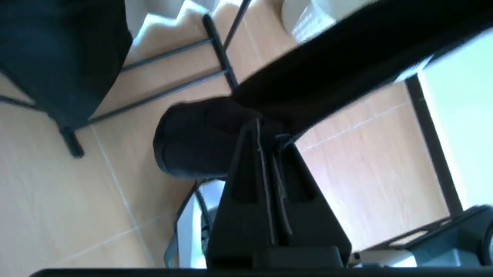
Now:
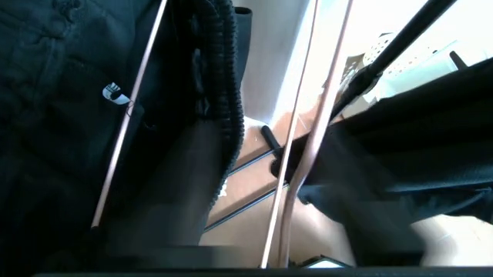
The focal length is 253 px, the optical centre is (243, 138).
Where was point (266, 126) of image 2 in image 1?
[207, 15]
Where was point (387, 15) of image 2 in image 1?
out of view
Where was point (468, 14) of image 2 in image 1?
out of view
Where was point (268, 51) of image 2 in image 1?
out of view
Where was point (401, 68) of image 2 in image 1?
out of view
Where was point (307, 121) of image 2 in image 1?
[248, 20]
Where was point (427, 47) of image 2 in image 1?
out of view
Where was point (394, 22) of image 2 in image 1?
out of view
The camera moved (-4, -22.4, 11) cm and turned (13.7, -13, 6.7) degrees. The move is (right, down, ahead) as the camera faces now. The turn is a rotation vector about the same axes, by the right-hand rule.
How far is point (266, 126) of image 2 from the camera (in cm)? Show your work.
In image 1: (207, 15)
Lens distortion: small
With the camera's turn undone = (207, 15) rotated by (-13.7, 13, -6.7) degrees = (256, 85)
Disparity in y = 85 - 126 = -41 px
Pixels from centre = 85 - 138 = -53 px
Depth = (focal length × move down - pixels from centre × move ahead) / disparity = (253 × (-22.4) - (-53) × 11) / (-41) = (-5667.2 - (-583)) / (-41) = -5084.2 / (-41) = 124.0 cm
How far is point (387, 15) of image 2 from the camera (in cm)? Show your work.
In image 1: out of view, so can't triangulate
Depth by eye ≈ 80.9 cm
